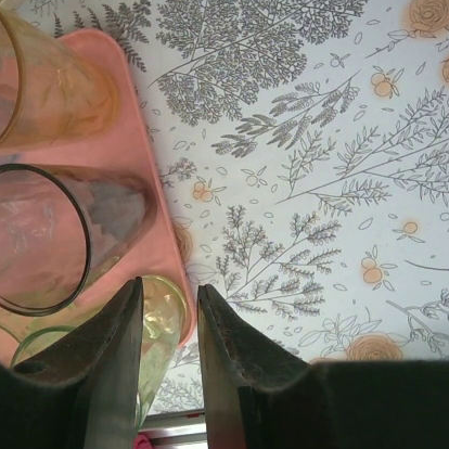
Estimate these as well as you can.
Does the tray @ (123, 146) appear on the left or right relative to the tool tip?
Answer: left
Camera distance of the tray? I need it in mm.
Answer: 343 millimeters
